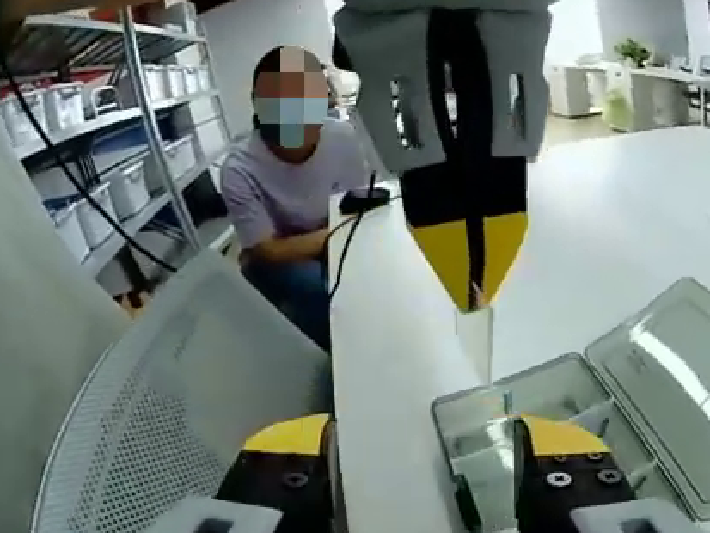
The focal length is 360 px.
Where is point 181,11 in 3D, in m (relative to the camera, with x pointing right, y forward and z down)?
(-1.391, 1.987, -1.855)

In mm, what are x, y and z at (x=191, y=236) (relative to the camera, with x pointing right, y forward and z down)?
(-1049, 2150, -184)

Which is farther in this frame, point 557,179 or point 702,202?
point 557,179

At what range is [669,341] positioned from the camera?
18.8 centimetres

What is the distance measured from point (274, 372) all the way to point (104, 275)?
165.3cm

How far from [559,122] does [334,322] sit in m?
4.210

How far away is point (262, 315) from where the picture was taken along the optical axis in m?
0.334

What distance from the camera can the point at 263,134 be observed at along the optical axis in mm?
853

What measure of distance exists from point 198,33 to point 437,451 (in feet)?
10.543

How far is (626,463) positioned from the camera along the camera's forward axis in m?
0.161

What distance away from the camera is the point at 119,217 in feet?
5.564

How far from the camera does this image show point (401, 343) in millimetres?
361

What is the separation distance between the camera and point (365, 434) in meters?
0.279

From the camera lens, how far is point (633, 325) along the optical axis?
0.215 m

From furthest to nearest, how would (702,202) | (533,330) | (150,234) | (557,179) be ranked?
(150,234) → (557,179) → (702,202) → (533,330)

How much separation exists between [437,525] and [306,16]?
4.068 metres

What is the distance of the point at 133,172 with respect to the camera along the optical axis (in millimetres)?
1738

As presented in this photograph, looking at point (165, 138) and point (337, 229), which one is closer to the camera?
point (337, 229)

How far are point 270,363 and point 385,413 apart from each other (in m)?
0.111

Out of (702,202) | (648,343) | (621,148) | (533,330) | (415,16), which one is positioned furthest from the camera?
(621,148)

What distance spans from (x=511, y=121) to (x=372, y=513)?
0.838ft

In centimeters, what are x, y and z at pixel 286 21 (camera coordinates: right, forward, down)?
(-82.4, 314.3, -253.8)

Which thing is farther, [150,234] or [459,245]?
[150,234]
